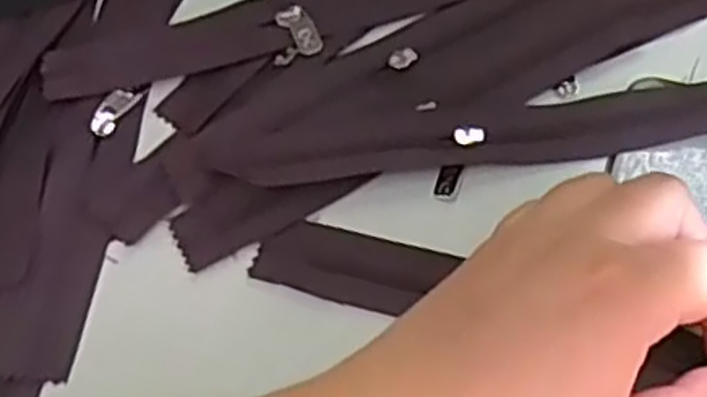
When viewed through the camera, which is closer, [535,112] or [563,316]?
[563,316]

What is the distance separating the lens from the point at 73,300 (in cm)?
33.4

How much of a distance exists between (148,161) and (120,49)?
5.5cm

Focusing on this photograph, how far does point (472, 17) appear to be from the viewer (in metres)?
0.363

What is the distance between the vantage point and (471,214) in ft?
1.076

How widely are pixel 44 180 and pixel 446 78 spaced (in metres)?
0.150

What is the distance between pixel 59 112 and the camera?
1.194ft

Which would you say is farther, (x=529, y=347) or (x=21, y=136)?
(x=21, y=136)

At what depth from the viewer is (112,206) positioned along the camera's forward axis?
347 millimetres

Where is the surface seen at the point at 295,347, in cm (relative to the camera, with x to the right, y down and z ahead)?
(-1.8, 4.9, 31.7)

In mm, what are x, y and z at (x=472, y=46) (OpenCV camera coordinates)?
(46, -59, 355)

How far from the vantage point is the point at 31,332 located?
0.331 meters

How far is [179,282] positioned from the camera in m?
0.329

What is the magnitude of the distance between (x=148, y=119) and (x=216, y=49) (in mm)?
38

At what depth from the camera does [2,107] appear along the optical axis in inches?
14.42

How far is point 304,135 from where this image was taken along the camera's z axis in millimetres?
342

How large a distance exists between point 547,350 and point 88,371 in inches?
6.35

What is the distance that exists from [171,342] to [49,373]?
4.0cm

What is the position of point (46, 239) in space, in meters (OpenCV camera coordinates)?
(-0.106, 0.014, 0.343)

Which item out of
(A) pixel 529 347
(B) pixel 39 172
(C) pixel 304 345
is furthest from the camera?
(B) pixel 39 172

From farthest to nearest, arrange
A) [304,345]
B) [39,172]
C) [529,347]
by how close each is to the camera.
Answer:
[39,172]
[304,345]
[529,347]

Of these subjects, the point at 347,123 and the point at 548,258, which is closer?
the point at 548,258

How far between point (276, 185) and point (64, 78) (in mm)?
103
